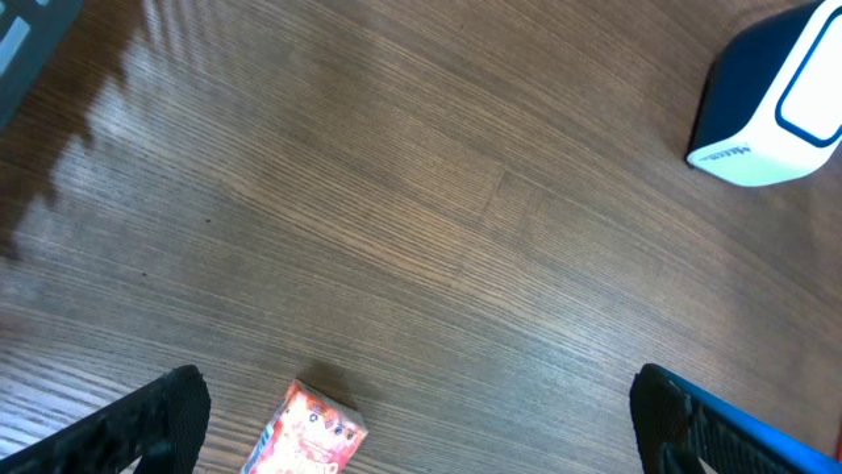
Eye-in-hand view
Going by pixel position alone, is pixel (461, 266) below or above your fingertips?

In the picture, pixel (461, 266) is above the fingertips.

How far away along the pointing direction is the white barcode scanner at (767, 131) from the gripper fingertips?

24.2 centimetres forward.

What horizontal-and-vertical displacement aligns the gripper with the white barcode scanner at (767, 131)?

Approximately 25.3 centimetres right and 0.7 centimetres up.

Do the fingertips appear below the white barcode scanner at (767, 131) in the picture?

Yes.

